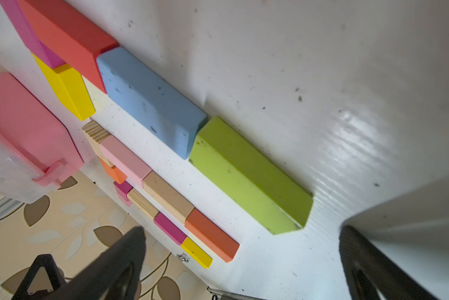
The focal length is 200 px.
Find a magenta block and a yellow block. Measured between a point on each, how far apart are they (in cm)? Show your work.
Magenta block: pixel (163, 222), depth ≈ 31.9 cm
Yellow block: pixel (190, 246), depth ≈ 32.0 cm
Difference across the image ≈ 5.8 cm
Depth difference = 32.0 - 31.9 = 0.1 cm
Total distance = sqrt(difference across the image^2 + depth difference^2) = sqrt(5.8^2 + 0.1^2) = 5.8 cm
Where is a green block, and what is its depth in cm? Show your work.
Location: (231, 163)
Opposite edges: (197, 134), (304, 225)
Span in the image = sqrt((304 - 197)^2 + (225 - 134)^2) = 140 px
Actual span ≈ 5.9 cm
Depth = focal length * actual span / span in the image = 200 * 5.9 / 140 = 8.4 cm
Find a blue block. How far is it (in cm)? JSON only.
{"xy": [155, 104], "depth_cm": 9.4}
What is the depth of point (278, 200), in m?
0.09
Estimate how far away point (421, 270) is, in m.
0.08
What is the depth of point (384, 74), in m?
0.05
